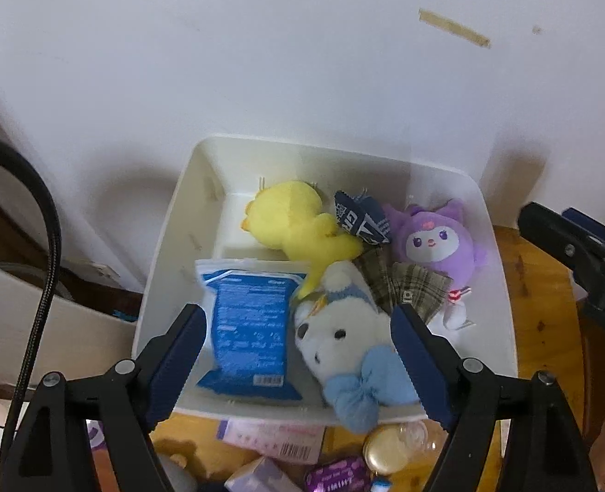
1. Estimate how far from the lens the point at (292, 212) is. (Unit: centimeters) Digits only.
25.2
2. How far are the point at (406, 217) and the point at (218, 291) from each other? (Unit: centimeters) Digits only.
19.1
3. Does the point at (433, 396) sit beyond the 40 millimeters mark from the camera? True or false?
true
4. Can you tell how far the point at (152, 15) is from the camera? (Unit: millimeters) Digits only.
140
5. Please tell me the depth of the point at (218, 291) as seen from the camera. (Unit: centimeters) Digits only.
21.2
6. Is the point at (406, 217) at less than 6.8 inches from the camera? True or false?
false
